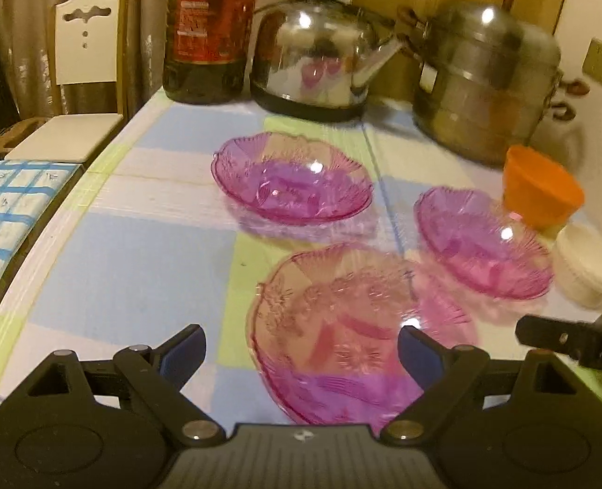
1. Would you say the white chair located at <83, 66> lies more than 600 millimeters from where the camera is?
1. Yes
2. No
1
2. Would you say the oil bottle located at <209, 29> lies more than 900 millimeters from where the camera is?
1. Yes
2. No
2
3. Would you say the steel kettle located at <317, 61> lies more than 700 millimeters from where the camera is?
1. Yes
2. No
2
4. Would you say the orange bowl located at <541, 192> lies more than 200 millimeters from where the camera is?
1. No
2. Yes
2
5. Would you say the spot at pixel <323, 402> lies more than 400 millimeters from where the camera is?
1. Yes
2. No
2
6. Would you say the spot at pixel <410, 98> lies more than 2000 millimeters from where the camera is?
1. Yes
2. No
2
